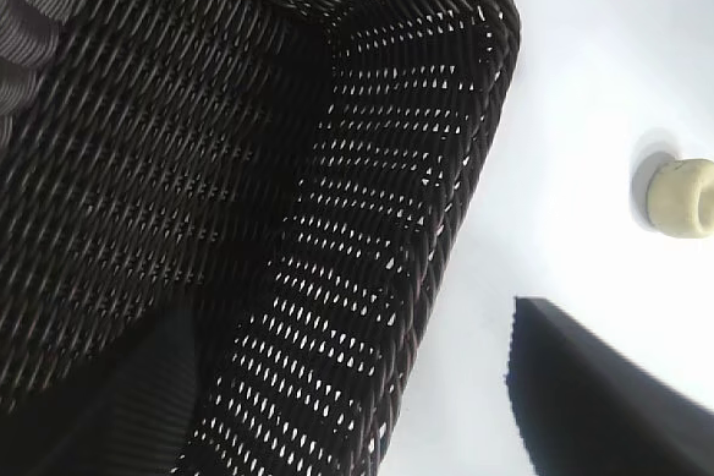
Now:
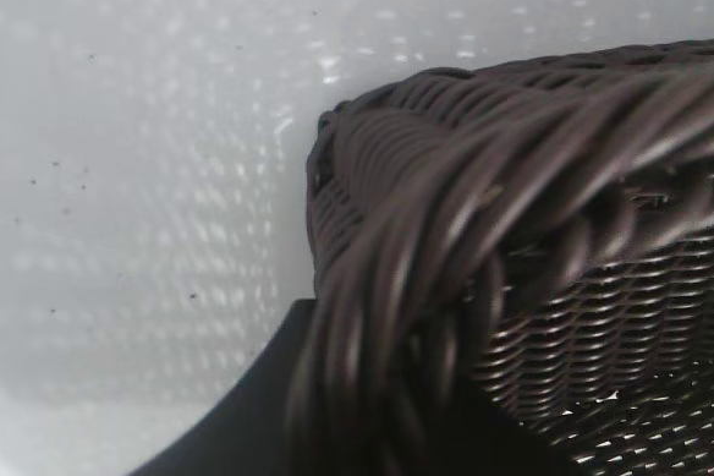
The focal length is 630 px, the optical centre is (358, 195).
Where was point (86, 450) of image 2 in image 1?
out of view
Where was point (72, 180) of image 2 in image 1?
out of view
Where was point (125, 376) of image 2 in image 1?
out of view
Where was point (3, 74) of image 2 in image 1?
out of view
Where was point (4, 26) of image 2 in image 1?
out of view
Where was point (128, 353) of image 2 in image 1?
out of view
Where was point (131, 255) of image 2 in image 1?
out of view
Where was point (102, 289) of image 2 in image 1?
out of view
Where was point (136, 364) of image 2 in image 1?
out of view
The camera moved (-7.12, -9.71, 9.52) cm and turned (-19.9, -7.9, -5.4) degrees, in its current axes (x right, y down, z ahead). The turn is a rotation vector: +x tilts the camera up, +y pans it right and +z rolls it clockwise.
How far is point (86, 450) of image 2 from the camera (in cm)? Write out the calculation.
Same point in image 1: out of view, so can't triangulate
Depth by eye: about 18.0 cm
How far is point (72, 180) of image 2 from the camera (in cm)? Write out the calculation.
Same point in image 1: out of view, so can't triangulate
Depth by eye: about 14.6 cm
